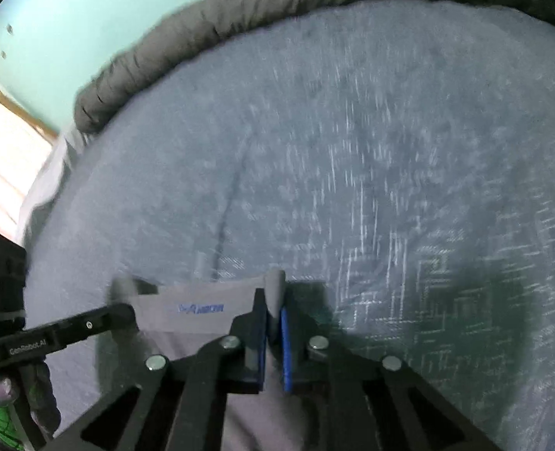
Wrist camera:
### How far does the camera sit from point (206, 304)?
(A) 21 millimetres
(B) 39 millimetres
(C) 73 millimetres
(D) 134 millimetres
(D)

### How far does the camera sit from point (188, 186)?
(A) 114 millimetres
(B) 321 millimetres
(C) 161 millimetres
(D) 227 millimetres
(D)

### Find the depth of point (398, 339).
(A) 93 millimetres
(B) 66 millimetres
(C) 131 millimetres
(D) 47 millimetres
(A)

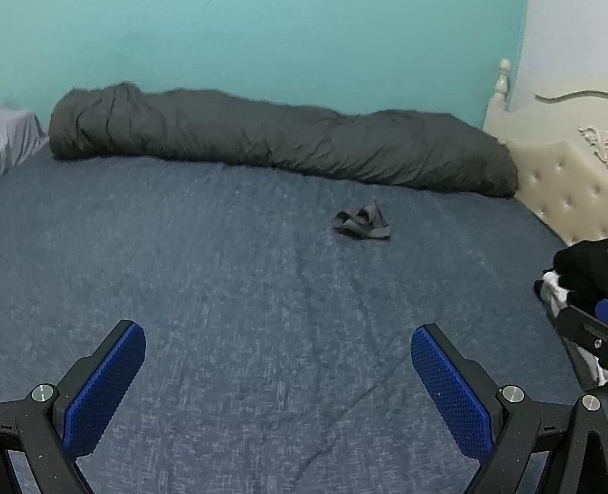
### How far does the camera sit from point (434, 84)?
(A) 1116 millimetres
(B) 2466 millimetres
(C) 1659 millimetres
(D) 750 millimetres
(A)

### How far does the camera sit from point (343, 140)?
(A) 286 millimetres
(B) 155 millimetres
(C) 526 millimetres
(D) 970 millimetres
(D)

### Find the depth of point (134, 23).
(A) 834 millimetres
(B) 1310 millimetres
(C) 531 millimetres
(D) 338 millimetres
(A)

